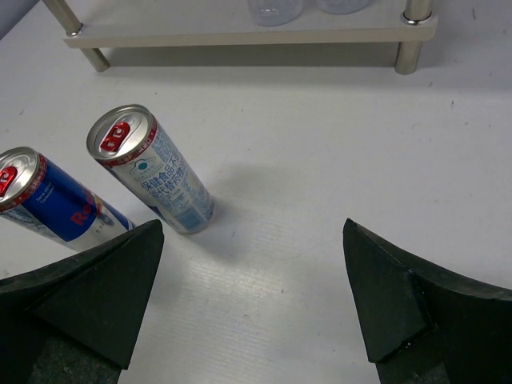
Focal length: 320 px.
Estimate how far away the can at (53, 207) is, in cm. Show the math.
Physical span ≈ 4.9 cm
Endpoints: (35, 232), (74, 180)
Span in the image = √((74 - 35)² + (232 - 180)²) = 65 px
Depth = focal length · physical span / span in the image = 320 · 4.9 / 65 = 24.1 cm
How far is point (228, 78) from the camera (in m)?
0.434
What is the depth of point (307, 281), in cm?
27.6
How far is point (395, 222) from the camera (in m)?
0.285
